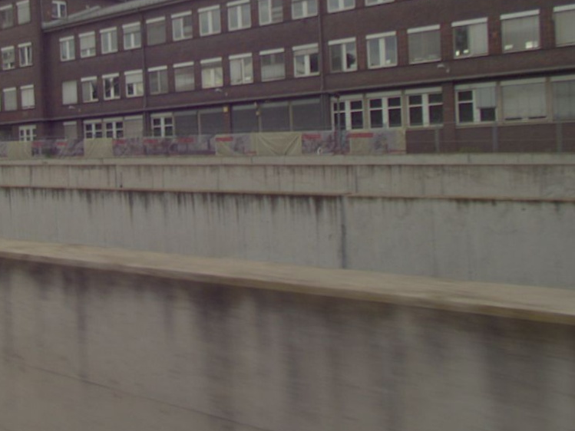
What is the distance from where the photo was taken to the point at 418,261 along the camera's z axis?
1212cm

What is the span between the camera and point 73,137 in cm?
6509

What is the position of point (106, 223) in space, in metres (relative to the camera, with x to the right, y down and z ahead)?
(-3.70, 0.20, 15.43)

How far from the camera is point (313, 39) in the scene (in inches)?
2026

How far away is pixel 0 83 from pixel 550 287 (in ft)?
217

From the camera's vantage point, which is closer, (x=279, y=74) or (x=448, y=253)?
(x=448, y=253)

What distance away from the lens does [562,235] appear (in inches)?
437

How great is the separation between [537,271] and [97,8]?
66488mm

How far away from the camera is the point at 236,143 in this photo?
51158mm

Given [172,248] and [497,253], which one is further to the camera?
[172,248]

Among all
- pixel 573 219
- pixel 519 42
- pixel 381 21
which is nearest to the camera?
pixel 573 219

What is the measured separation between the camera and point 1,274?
688 inches

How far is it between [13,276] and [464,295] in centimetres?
1029

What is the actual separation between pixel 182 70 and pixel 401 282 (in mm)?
47828

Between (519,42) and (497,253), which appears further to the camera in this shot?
(519,42)

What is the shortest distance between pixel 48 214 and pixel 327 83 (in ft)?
120

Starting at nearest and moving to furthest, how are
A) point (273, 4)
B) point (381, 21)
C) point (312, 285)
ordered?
point (312, 285) < point (381, 21) < point (273, 4)

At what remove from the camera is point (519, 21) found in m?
44.7

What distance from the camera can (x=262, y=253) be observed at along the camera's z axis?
532 inches

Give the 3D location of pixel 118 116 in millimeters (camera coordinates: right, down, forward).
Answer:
(-13741, -7849, 61118)

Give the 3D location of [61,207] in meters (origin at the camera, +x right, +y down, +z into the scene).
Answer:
(-4.88, -0.14, 16.11)

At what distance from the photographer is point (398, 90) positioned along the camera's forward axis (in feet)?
160

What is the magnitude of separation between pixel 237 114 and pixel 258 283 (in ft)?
139
